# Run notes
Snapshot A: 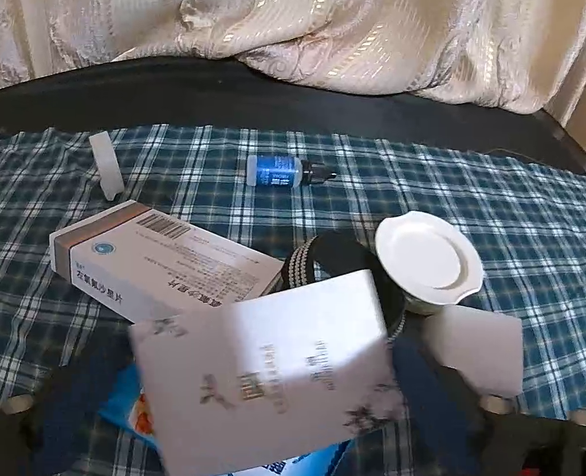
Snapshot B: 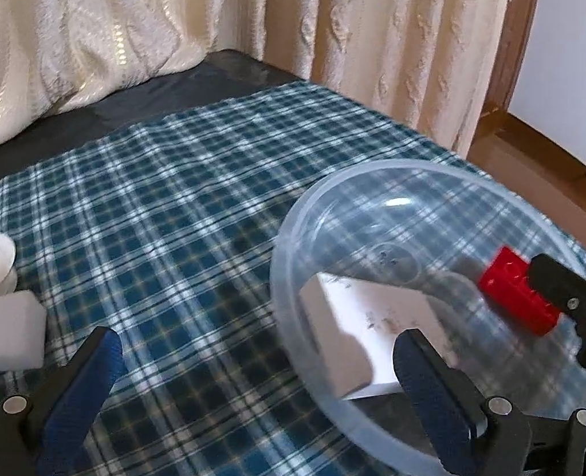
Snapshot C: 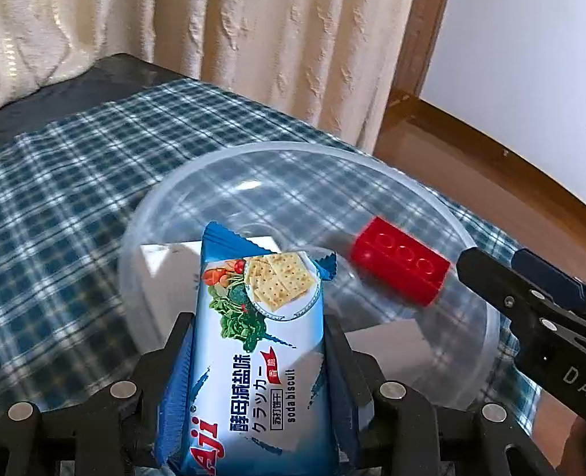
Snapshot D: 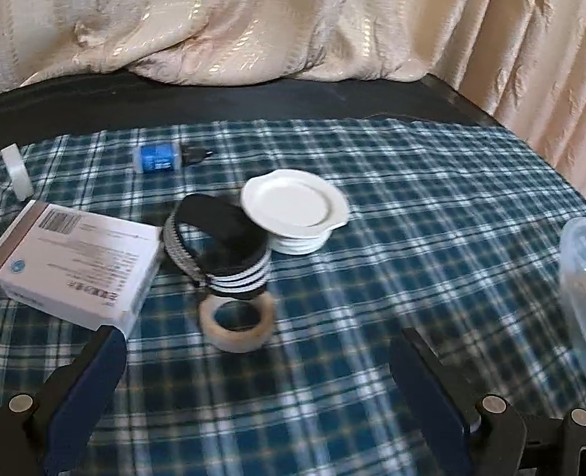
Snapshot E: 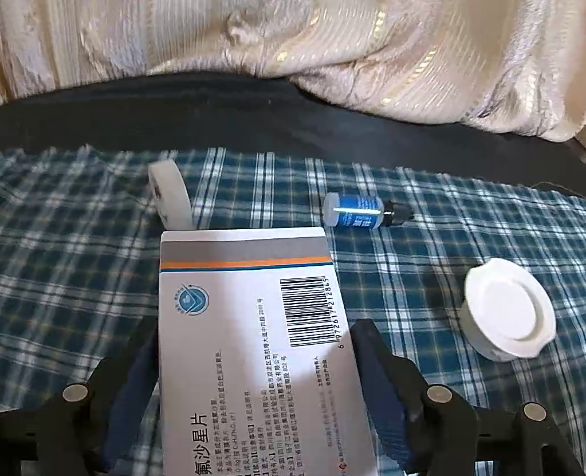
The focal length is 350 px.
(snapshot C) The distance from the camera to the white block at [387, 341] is 16.0 centimeters.
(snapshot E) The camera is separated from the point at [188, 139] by 27.1 centimeters.
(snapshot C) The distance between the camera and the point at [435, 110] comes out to 222.4 centimeters.
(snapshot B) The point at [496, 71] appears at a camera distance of 153.2 centimeters.
